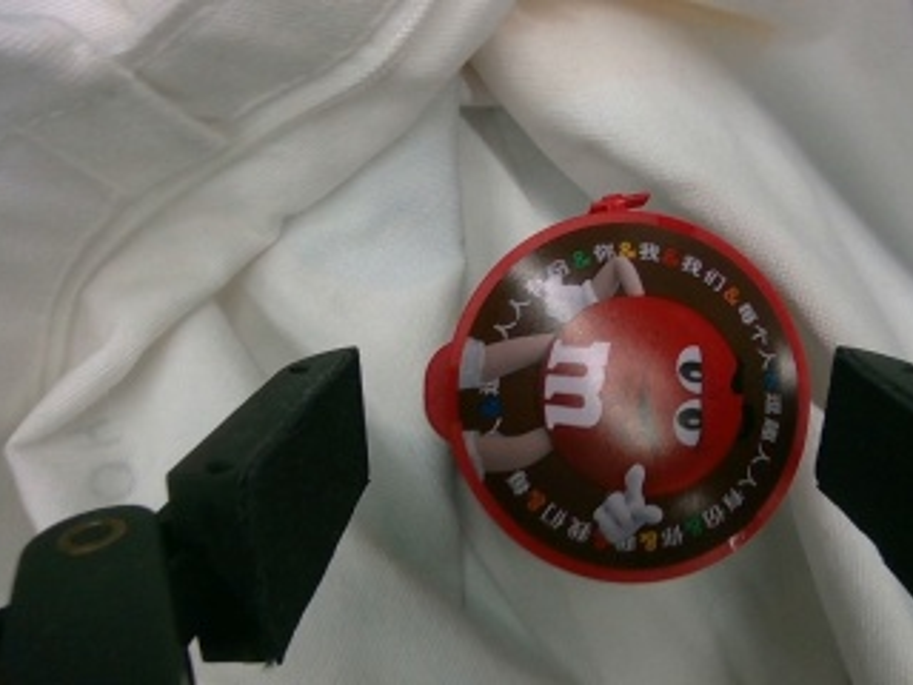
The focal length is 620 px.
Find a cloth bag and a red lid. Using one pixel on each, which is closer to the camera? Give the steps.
Cloth bag: pixel (249, 175), depth ≈ 13.4 cm
Red lid: pixel (614, 381), depth ≈ 10.3 cm
Comparison: 10.3 < 13.4
Closer: red lid
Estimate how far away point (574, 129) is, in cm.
14.9
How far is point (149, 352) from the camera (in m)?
0.134
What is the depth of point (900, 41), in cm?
13.6
